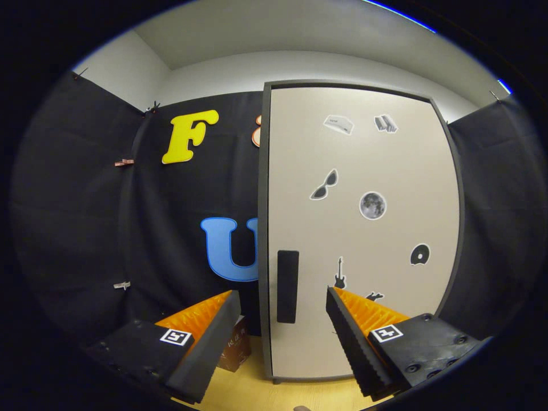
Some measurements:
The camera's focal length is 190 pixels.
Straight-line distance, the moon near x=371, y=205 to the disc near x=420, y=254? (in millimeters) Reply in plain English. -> In the real scene, the moon near x=371, y=205 and the disc near x=420, y=254 are separated by 125 mm, point to point.
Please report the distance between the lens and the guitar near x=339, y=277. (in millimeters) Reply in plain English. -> From the lens, the guitar near x=339, y=277 is about 242 mm away.
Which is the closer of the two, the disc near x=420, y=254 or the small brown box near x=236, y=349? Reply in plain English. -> Between the small brown box near x=236, y=349 and the disc near x=420, y=254, the nearer to the camera turns out to be the disc.
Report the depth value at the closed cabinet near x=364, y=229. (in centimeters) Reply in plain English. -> From where the picture was taken, the closed cabinet near x=364, y=229 is about 24.0 cm away.
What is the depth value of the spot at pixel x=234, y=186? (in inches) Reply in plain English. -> The z-distance from the camera to the spot at pixel x=234, y=186 is 27.1 in.
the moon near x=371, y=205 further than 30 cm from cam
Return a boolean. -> False
